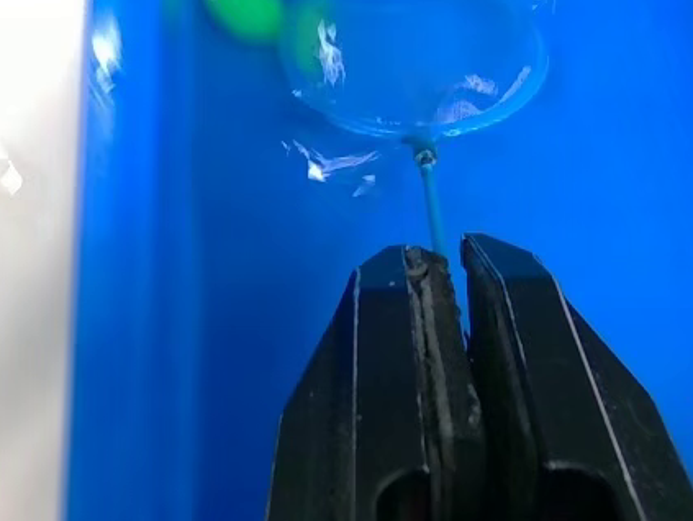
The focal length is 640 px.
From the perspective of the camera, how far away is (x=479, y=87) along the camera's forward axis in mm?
154

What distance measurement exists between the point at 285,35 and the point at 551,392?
12.3 centimetres

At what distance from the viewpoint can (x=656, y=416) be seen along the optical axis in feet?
0.197

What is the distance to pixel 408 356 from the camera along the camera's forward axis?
65mm

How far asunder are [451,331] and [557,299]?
0.013 metres

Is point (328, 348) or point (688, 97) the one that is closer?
point (328, 348)

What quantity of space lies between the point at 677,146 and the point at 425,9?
0.079 metres

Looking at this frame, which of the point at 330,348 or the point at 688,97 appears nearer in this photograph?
the point at 330,348

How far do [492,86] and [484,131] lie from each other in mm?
16

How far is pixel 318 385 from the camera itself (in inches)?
2.56

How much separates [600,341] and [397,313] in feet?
0.071

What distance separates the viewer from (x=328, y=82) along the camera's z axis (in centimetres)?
15.1

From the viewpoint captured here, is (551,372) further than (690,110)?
No

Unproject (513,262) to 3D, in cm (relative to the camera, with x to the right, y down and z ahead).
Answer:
(2.1, 0.0, 7.8)

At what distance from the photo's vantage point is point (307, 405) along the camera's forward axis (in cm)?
6.4

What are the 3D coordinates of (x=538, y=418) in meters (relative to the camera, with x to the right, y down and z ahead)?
(0.017, 0.014, 0.058)

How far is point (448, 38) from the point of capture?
159 millimetres

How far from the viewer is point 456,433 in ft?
0.201

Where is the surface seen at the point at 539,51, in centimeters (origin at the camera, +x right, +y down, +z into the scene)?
(5.0, -5.4, 15.8)

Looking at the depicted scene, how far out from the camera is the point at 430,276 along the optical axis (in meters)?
0.080
